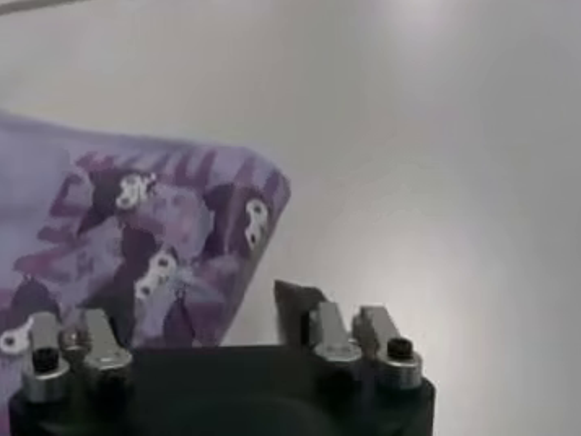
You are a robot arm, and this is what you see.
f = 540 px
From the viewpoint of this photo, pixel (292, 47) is 0.42 m away.
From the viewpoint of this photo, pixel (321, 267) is 0.25 m away.
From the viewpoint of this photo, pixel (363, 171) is 0.30 m away.
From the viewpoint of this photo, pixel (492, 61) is 0.35 m away.
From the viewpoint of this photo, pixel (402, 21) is 0.41 m away.
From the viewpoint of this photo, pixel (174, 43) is 0.48 m away.
